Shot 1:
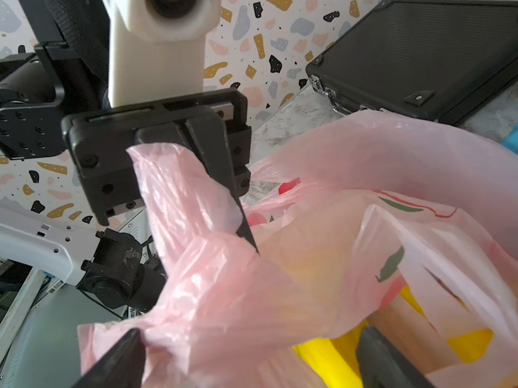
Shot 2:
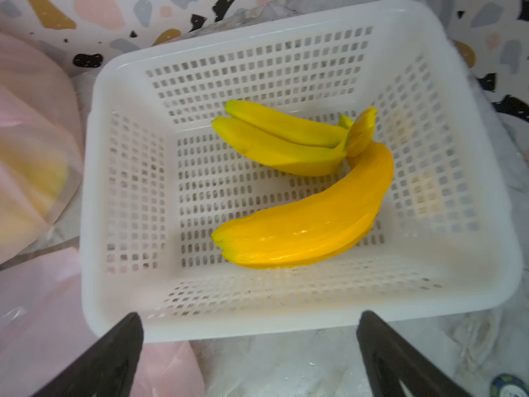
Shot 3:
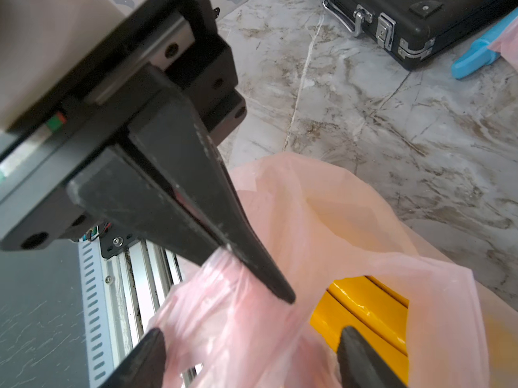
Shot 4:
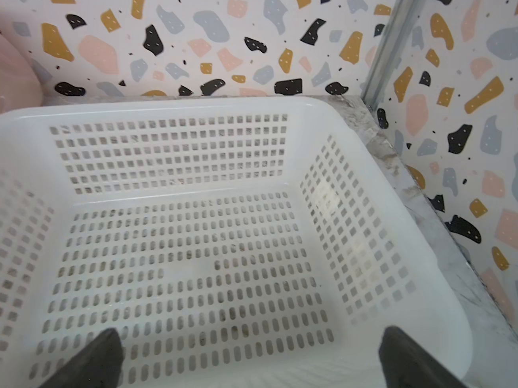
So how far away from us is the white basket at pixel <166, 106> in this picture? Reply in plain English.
In this image, the depth of the white basket at pixel <166, 106> is roughly 27.6 cm.

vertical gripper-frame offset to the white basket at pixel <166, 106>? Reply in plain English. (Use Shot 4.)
Measured in the wrist cam image, the white basket at pixel <166, 106>'s vertical distance from the end effector's aim line is 3.7 cm up.

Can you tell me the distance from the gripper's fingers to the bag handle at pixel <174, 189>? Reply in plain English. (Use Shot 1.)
The bag handle at pixel <174, 189> lies roughly 6.1 cm from the fingertips.

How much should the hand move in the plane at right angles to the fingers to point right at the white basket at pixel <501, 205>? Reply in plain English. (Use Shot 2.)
You point straight at the white basket at pixel <501, 205> after moving 18.9 cm to the right and 0.7 cm up.

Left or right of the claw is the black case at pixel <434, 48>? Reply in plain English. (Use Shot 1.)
The lateral correction needed for the black case at pixel <434, 48> is to the right.

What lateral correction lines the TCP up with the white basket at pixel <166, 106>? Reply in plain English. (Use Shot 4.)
Seen from the wrist camera, the white basket at pixel <166, 106> is offset from the fingertips by 9.2 cm to the left.

